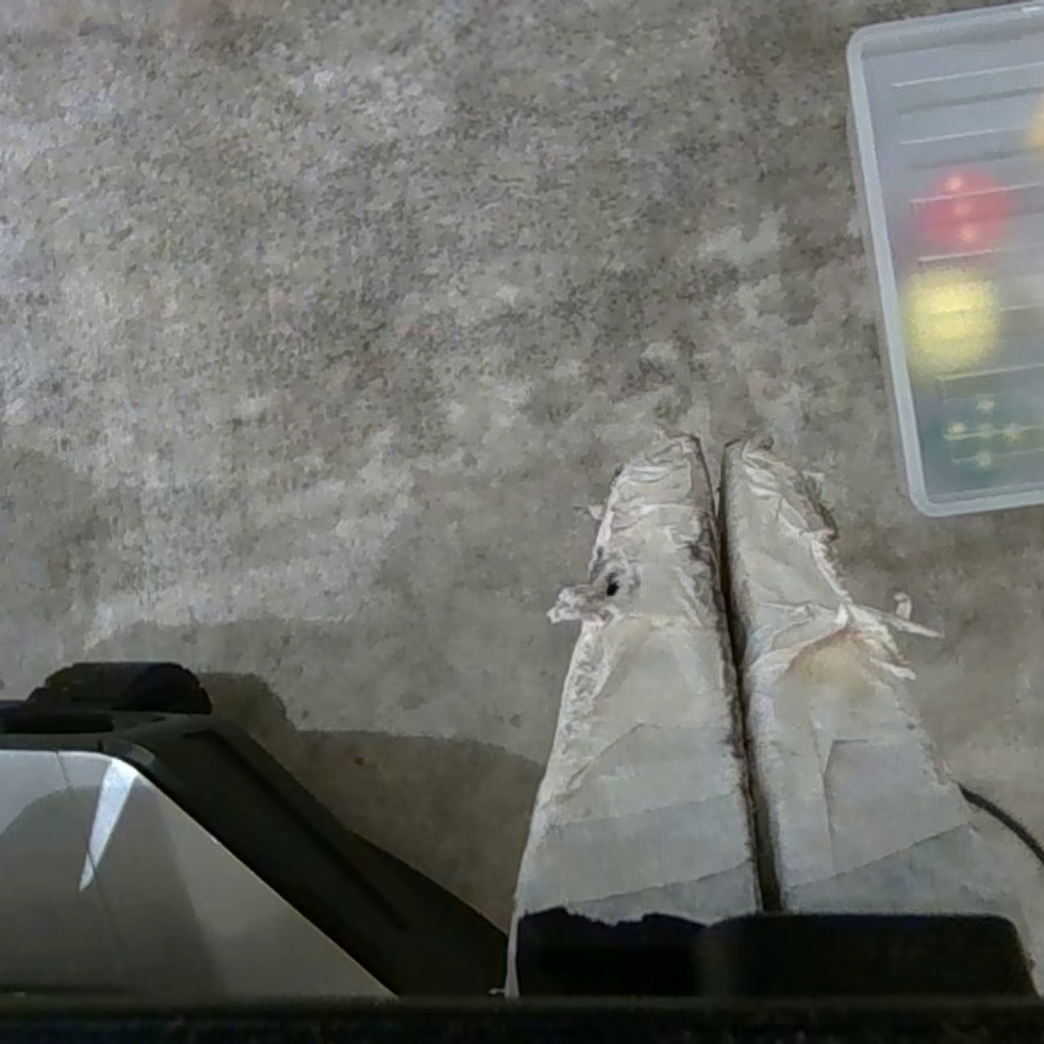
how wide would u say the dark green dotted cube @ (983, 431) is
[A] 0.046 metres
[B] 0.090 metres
[A]
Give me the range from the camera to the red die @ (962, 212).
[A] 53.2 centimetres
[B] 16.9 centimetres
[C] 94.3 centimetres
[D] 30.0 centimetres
[A]
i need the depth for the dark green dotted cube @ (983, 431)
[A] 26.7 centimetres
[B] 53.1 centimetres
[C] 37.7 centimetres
[B]
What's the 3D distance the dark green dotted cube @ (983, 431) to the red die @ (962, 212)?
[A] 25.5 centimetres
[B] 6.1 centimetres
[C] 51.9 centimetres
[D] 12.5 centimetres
[D]
